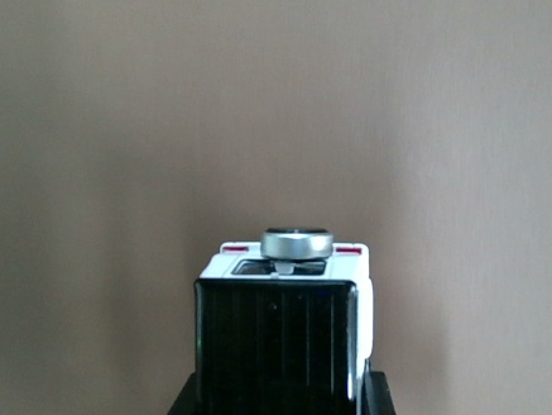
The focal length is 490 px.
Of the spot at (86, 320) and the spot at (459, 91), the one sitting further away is the spot at (86, 320).
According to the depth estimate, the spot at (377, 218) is 16 centimetres from the camera.
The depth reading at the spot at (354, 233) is 17 centimetres.
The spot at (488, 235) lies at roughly 16 centimetres from the camera.
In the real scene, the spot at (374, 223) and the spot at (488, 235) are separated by 4 centimetres, point to point.
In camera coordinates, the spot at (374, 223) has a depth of 16 centimetres.
